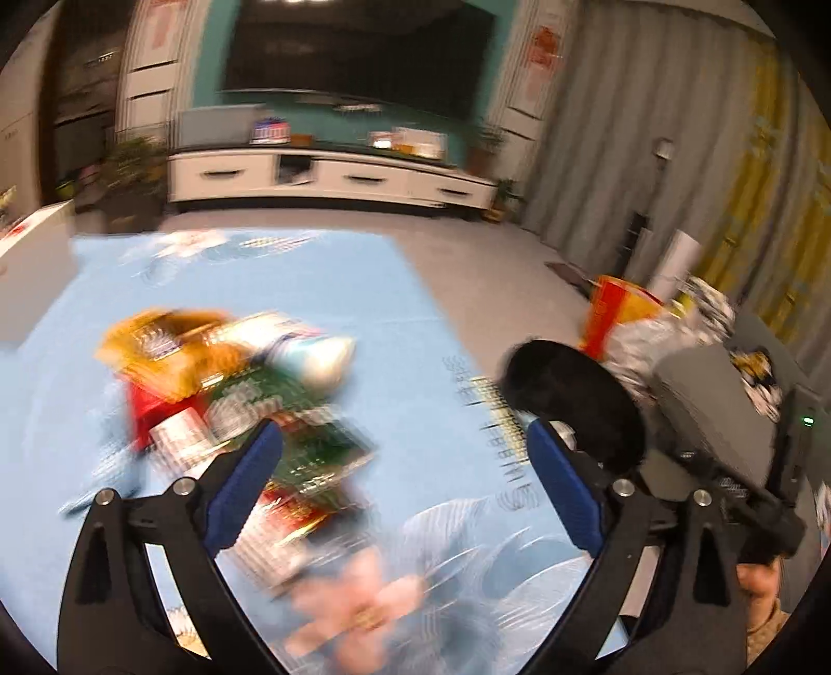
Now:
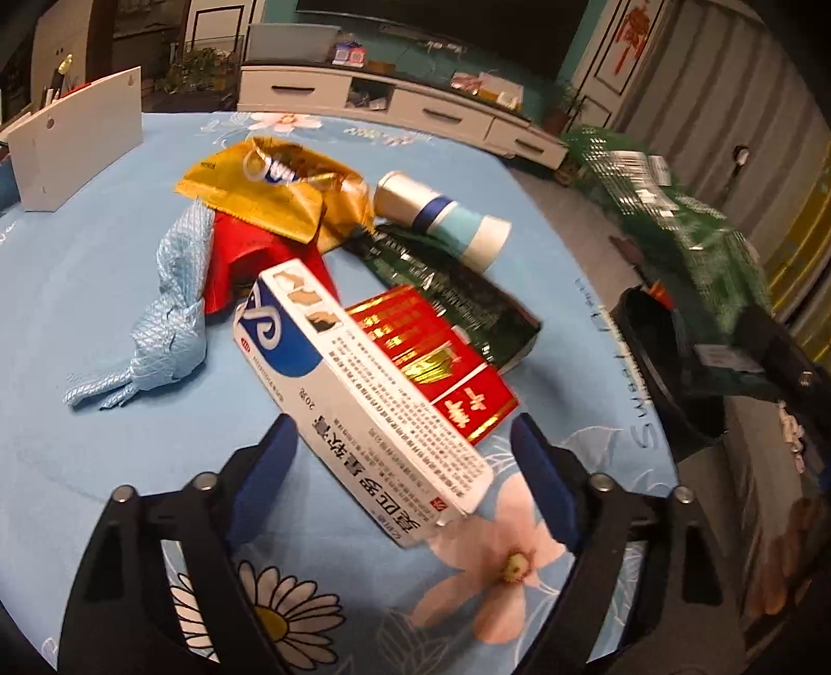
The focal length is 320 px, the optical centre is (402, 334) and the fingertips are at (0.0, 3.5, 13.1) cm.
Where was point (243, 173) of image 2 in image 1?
[135, 349]
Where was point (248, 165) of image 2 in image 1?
[135, 343]
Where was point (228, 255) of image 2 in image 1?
[138, 412]
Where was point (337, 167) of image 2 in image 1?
[211, 318]
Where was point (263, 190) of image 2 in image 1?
[151, 360]
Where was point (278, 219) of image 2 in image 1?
[162, 384]
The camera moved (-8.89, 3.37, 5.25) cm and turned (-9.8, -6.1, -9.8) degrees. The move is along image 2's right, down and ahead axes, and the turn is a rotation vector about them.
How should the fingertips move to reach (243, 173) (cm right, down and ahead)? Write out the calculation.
Same point in image 1: (135, 349)
Lens distortion: too large to triangulate
Depth by eye ≈ 14.5 cm
Right of the camera ≈ -8.8 cm
Down from the camera ≈ -8.9 cm
Offset = (right, down, depth) − fingertips = (-8.8, -8.9, 14.5) − (0.0, 3.5, 13.1) = (-8.8, -12.4, 1.4) cm
Between the fingers? no
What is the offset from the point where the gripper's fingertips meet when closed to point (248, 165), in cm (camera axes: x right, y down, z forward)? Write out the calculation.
Same point in image 1: (135, 343)
Lens distortion: too large to triangulate
Depth by eye ≈ 14.3 cm
Right of the camera ≈ -8.5 cm
Down from the camera ≈ -9.3 cm
Offset = (right, down, depth) − fingertips = (-8.5, -9.3, 14.3) − (0.0, 3.5, 13.1) = (-8.5, -12.8, 1.2) cm
Between the fingers? no
